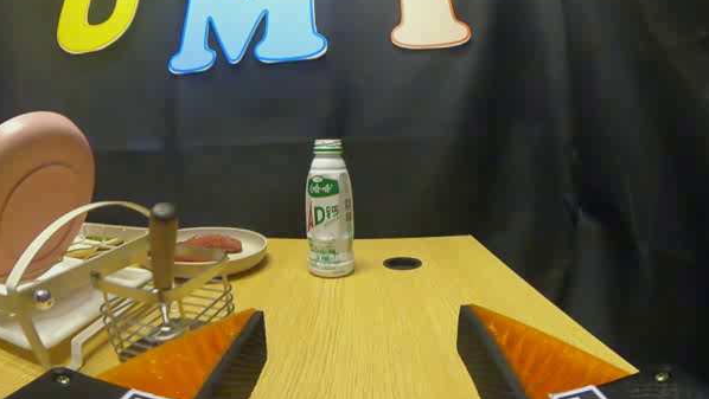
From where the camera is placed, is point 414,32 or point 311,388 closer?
point 311,388

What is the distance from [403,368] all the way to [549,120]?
67.6 centimetres

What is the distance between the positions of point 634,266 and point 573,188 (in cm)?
25.7

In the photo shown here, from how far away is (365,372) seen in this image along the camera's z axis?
262mm

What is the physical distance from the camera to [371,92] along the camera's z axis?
704 millimetres

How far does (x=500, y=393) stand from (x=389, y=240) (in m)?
0.60

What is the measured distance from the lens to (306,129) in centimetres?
71.2

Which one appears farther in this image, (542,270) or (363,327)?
(542,270)

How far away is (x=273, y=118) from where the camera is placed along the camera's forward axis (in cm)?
71.1

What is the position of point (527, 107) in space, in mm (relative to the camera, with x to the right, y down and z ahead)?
(353, -210, 717)

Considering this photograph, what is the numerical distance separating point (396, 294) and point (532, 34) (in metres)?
0.67

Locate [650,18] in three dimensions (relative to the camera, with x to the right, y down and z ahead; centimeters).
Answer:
(50.7, -33.8, 44.6)

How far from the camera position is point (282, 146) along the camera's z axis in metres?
0.72

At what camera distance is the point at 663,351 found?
43.2cm

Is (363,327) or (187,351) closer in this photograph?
(187,351)

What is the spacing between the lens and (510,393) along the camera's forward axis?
8.8 centimetres

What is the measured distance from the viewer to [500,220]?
74.4 centimetres
